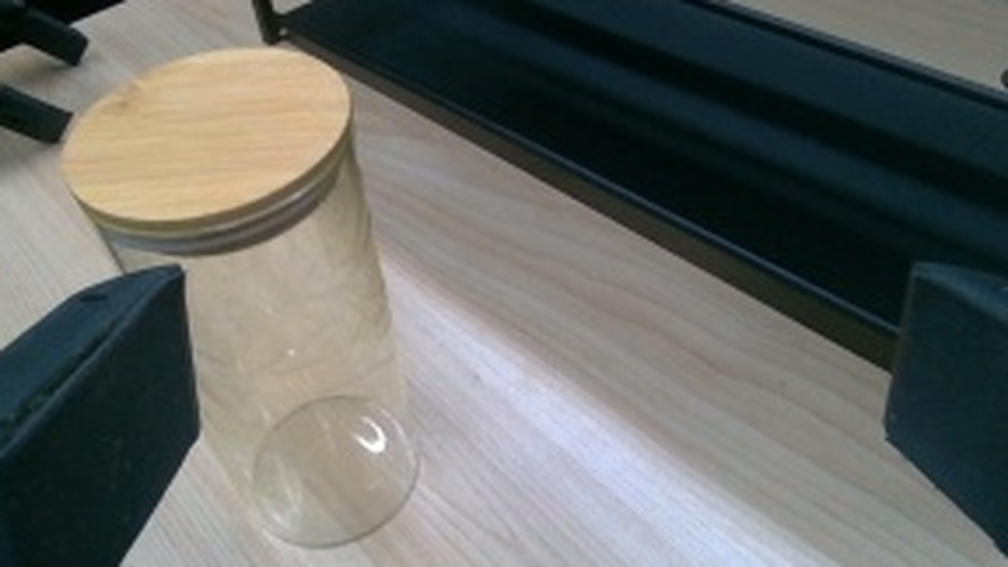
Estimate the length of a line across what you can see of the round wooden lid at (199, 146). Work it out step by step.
Real size ≈ 6.4 cm
Endpoints: (75, 192), (344, 94)
Apparent size = sqrt((344 - 75)^2 + (192 - 94)^2) = 286 px
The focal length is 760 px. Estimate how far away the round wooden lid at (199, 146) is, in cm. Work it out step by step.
Distance = focal length * real size / apparent size = 760 * 6.4 / 286 = 17.0 cm
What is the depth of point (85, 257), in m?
0.378
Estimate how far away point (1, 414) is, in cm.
6.1
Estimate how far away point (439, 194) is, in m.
0.392
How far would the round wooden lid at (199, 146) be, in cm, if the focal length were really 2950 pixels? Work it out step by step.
Distance = focal length * real size / apparent size = 2950 * 6.4 / 286 = 66.0 cm
